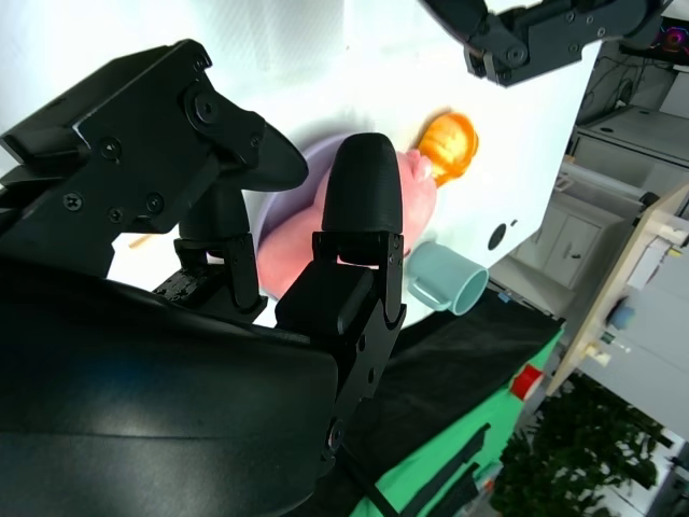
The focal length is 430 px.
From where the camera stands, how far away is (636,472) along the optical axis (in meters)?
3.637

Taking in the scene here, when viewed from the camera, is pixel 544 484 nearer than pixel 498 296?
No

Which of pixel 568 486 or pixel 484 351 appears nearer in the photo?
pixel 484 351

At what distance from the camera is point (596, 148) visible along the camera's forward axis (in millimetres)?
2380

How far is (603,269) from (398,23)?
201.0 cm

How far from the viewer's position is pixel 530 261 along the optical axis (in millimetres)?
2257

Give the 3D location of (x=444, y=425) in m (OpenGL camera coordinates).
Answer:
(0.213, -0.362, -0.931)

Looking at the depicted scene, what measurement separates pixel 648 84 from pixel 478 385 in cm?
294.3

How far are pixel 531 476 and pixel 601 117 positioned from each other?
296.5 cm

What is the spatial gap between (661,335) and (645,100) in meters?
1.714

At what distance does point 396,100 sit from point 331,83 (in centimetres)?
9.5

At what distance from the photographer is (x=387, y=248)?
13.7cm

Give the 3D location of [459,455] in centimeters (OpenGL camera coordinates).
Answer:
(29.3, -50.8, -110.8)

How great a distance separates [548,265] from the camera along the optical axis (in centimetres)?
219.1

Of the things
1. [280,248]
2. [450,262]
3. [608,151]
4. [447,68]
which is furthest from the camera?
[608,151]

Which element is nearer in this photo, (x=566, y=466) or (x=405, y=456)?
(x=405, y=456)

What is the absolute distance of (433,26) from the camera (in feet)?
1.417

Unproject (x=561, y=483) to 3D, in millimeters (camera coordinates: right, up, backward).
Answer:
(1849, -1915, -3627)

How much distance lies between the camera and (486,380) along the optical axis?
3.362ft

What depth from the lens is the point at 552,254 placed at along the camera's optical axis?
2.160 meters

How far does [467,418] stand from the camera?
0.983 m

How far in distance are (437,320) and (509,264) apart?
1.407 metres

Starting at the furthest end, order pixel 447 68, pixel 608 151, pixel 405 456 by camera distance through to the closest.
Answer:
pixel 608 151
pixel 405 456
pixel 447 68
